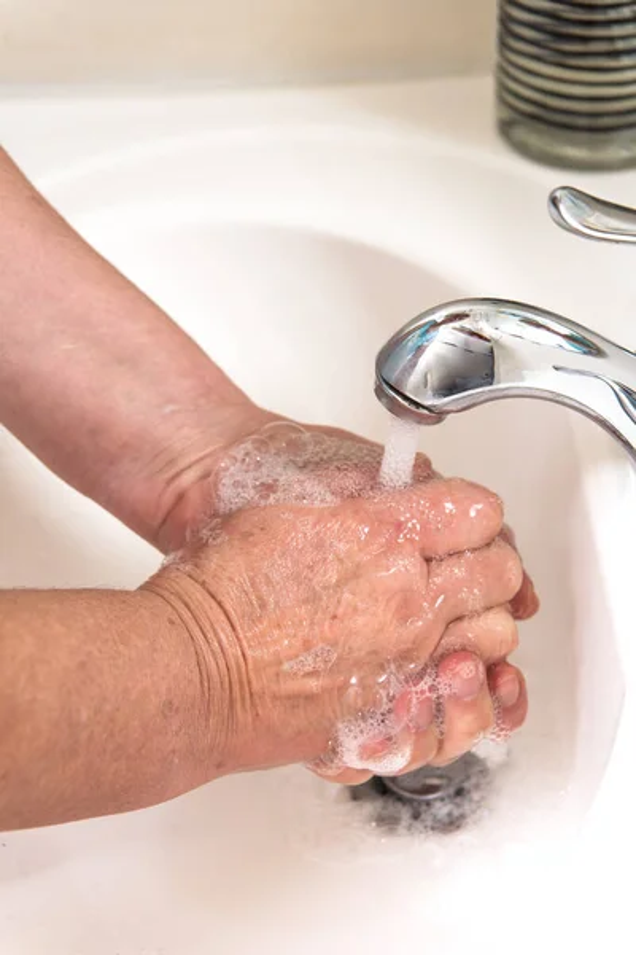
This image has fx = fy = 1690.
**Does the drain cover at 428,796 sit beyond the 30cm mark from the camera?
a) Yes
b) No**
a

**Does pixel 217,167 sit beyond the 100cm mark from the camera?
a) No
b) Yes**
a

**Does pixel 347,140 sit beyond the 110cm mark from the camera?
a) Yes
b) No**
b

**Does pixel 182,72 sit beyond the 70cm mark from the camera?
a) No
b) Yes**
b

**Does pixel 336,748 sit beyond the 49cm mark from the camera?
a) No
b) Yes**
b

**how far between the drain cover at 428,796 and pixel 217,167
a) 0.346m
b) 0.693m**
a

